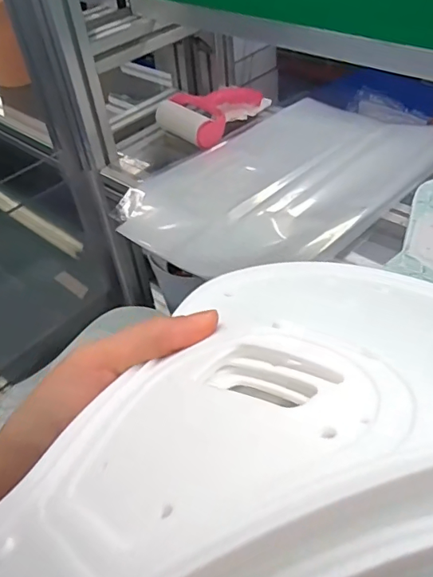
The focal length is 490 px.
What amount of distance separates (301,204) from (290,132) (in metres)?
0.16

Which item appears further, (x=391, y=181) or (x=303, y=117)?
(x=303, y=117)

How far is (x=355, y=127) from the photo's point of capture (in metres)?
0.71

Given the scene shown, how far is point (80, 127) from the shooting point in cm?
66.6

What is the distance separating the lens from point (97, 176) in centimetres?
72.1

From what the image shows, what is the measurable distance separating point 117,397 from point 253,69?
966mm

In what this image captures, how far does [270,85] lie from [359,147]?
0.55 m

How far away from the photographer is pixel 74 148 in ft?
2.35

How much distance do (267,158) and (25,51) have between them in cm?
34.7

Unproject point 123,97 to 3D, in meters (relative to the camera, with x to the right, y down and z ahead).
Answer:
(-0.236, -0.482, 1.256)

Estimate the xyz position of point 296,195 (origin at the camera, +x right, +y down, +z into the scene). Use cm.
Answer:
(9.9, -11.5, 61.0)

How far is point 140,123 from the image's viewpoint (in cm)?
78.1

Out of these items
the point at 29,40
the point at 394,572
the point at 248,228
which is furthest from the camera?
the point at 29,40

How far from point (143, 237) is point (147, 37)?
0.29 m

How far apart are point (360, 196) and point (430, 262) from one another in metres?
0.14

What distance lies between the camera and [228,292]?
24.1 cm

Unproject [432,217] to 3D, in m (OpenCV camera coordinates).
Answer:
(0.241, -0.078, 0.549)

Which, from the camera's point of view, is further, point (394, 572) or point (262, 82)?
point (262, 82)

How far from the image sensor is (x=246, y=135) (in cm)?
72.0

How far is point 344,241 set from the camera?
542 mm

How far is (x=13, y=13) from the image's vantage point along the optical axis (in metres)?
0.63

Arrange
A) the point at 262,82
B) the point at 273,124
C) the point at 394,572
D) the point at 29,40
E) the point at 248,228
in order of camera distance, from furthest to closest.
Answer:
1. the point at 262,82
2. the point at 273,124
3. the point at 29,40
4. the point at 248,228
5. the point at 394,572

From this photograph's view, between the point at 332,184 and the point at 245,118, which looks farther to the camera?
the point at 245,118
